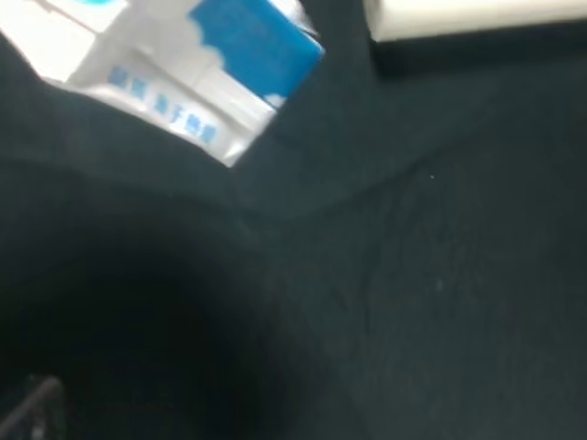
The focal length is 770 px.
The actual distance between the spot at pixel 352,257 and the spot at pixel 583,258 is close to 139 mm.
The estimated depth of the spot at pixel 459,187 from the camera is 445 mm.
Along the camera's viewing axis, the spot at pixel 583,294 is 448 mm out.
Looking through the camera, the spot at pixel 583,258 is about 450 mm away.
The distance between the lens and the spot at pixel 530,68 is 457 mm.
